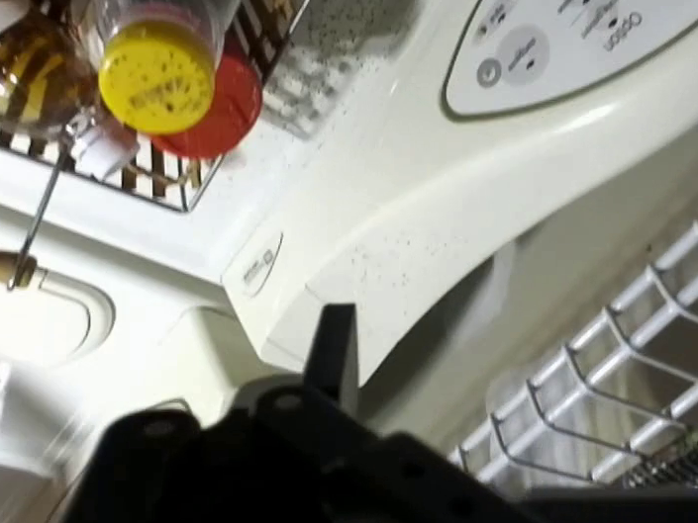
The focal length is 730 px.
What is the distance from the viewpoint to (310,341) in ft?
1.920

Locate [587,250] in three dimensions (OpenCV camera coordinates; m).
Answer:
(0.258, -0.012, 0.764)

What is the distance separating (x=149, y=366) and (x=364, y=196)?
11.17 inches

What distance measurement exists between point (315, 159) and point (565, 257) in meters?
0.362

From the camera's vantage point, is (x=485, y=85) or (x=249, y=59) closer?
(x=249, y=59)

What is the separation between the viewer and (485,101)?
443 mm

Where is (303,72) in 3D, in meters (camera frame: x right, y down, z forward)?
(-0.031, -0.132, 0.509)

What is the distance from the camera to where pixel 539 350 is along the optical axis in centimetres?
80.4

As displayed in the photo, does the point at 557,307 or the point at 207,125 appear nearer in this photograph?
the point at 207,125

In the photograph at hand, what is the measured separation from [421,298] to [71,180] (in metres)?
0.272

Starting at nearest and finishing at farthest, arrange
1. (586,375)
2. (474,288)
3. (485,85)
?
1. (586,375)
2. (485,85)
3. (474,288)

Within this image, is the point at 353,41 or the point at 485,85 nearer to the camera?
the point at 485,85

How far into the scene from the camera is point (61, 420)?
730mm

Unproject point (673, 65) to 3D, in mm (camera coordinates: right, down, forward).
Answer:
(172, -104, 368)

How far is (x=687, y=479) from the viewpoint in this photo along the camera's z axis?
0.286 m

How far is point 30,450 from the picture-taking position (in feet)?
2.466

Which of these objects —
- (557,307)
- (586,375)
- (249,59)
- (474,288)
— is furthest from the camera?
(474,288)

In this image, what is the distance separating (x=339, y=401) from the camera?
12.7 cm

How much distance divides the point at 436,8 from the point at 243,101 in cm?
16.7

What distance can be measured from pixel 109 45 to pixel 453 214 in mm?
295

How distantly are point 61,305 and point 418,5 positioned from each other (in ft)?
1.231

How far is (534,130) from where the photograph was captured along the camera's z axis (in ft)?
1.382

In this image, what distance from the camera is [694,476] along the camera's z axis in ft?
0.932
